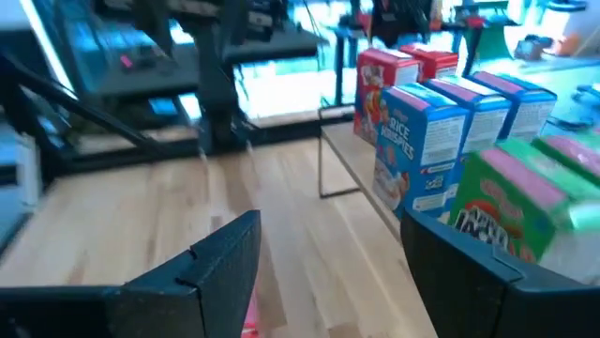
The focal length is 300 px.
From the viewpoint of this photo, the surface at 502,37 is 3.790 meters away.
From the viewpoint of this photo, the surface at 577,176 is 0.160 meters away.
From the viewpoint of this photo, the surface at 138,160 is 0.691 meters away.
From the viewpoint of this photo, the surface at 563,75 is 3.664 meters away.
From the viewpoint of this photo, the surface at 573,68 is 3.877 meters away.
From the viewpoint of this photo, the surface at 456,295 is 0.073 meters away.
